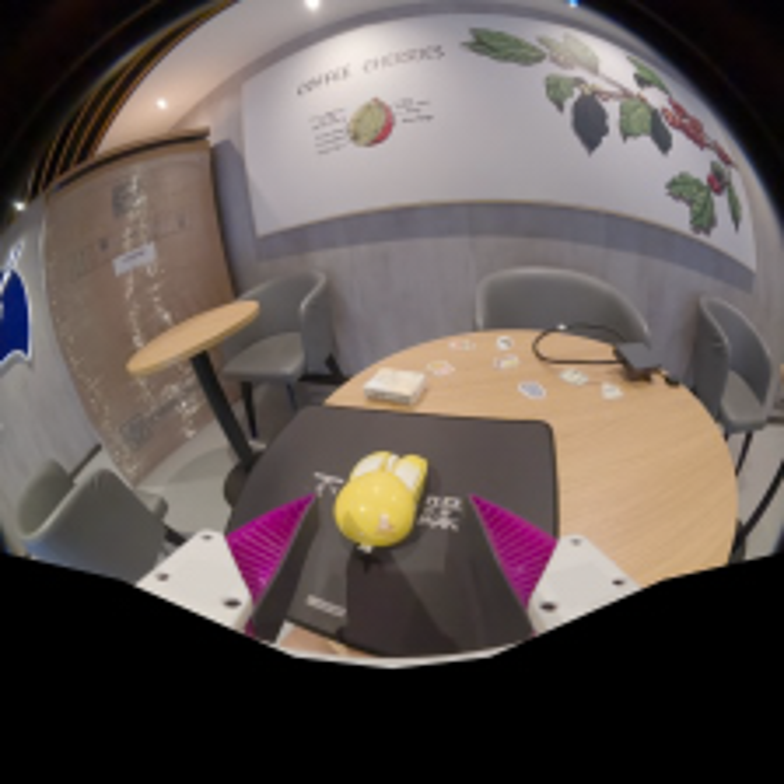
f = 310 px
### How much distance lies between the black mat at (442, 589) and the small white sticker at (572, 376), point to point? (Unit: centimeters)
Approx. 32.4 cm.

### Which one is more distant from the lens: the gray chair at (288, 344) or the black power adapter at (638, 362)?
The gray chair.

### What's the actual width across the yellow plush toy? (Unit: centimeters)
Approx. 5.2 cm.

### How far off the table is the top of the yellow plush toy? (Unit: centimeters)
Approx. 4.4 cm.

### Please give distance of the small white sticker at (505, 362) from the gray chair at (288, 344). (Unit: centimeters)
Approx. 134.5 cm.

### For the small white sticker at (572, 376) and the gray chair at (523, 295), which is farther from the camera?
The gray chair.

